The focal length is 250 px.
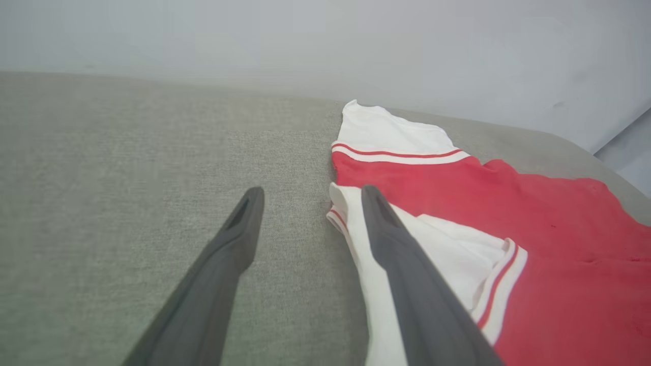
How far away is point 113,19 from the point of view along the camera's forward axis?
34.1 cm

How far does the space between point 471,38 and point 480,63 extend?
72mm

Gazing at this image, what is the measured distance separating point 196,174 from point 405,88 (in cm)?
47.7

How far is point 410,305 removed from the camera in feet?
0.211

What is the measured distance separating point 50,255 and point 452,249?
234 mm

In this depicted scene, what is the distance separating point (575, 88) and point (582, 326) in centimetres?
82.8

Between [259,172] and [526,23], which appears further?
[526,23]

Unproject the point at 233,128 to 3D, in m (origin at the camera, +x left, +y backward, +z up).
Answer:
(0.085, -0.232, 0.042)

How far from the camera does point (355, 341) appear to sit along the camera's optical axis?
0.127 m

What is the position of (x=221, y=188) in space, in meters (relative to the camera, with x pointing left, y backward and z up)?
(0.072, -0.174, -0.010)

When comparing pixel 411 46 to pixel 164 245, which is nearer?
pixel 164 245

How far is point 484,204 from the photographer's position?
0.233 m

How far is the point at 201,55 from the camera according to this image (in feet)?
1.308

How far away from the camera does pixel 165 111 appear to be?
0.231m

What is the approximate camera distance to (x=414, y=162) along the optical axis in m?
0.243

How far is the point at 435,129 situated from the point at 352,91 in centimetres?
24.0

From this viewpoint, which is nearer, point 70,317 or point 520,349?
point 70,317

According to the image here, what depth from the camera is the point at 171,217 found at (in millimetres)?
149

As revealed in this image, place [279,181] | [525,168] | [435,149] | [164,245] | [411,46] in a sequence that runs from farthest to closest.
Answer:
[411,46]
[525,168]
[435,149]
[279,181]
[164,245]

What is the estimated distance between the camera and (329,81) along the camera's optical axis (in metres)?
0.477

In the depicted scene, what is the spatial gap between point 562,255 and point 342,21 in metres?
0.425

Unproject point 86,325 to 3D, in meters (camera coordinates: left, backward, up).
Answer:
(0.105, -0.103, -0.067)

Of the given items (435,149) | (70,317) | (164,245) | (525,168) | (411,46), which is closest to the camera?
(70,317)
